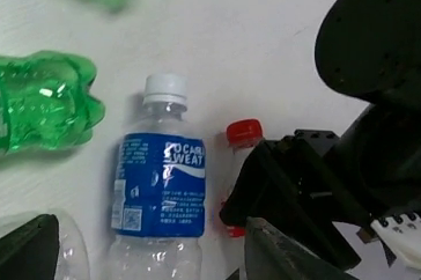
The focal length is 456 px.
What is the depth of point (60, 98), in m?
0.27
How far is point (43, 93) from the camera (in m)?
0.26
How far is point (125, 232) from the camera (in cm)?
31.4
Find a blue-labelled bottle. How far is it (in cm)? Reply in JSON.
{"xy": [161, 241], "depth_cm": 31.5}
